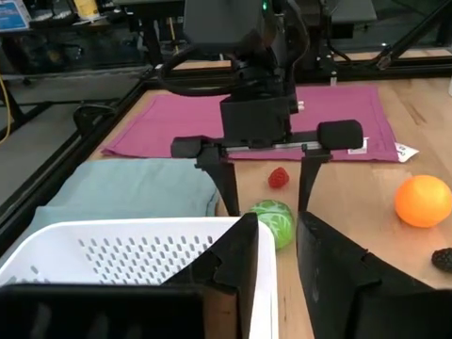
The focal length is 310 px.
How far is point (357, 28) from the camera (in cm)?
84.8
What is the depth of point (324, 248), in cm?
7.5
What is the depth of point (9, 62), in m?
3.286
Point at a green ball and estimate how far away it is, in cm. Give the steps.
Location: (273, 212)
Edges: (263, 200), (291, 240)
Size in pixels = √((291 − 263)² + (240 − 200)²) = 49 px
True size ≈ 5.0 cm
Depth = focal length × true size / size in pixels = 310 × 5.0 / 49 = 31.6 cm
